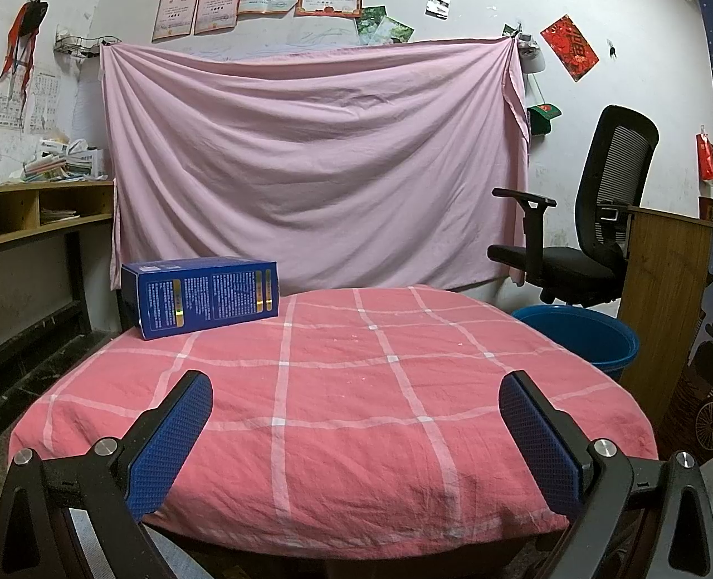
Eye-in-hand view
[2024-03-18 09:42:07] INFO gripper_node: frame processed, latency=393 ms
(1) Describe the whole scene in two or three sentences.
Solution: A surface covered with a checked cloth fills the middle of a room, with a box resting on its left side. Behind it a plain pink sheet hangs against a white wall decorated with papers. A wooden shelf stands on the left, while a chair and a blue tub are on the right.
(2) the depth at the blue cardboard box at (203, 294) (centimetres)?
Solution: 35.8 cm
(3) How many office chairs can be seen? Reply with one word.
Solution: One
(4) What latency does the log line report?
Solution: The log line reports a latency of 393 ms.
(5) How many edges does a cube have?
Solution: Twelve edges
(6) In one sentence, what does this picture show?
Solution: A gripper's two jaws reach toward a cloth-covered table in a cluttered room with papers on the walls.
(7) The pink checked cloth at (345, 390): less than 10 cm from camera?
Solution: No
